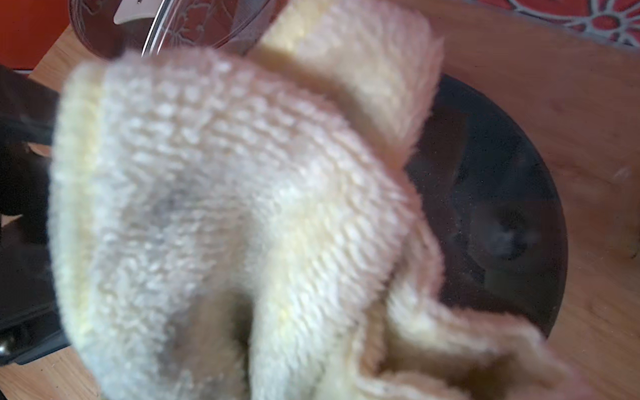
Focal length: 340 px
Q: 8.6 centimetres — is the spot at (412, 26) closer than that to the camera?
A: yes
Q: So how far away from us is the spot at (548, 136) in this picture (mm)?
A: 416 millimetres
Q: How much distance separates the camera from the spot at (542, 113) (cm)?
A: 42.6 centimetres
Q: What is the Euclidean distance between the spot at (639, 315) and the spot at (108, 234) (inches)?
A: 17.6 inches
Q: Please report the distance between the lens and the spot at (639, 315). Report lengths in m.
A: 0.355 metres
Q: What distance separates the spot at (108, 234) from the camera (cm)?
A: 4.9 centimetres
